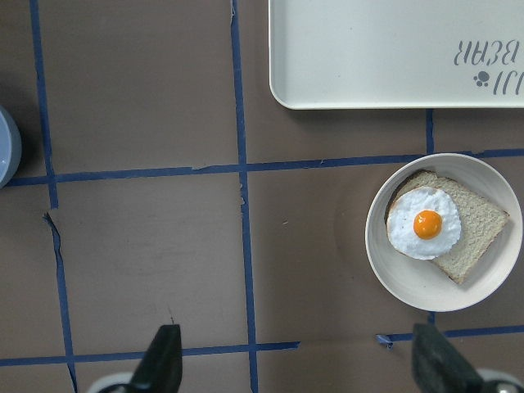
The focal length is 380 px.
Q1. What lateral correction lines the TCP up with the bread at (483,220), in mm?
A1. It comes to 259mm right.

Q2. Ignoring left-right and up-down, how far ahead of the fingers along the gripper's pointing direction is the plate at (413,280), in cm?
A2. 32.8cm from the fingertips.

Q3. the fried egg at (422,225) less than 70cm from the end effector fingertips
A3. yes

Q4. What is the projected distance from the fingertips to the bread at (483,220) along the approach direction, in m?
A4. I'd say 0.317m.

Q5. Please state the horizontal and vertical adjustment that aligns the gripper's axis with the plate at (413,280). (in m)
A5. Move the gripper 0.180m right and 0.087m down.

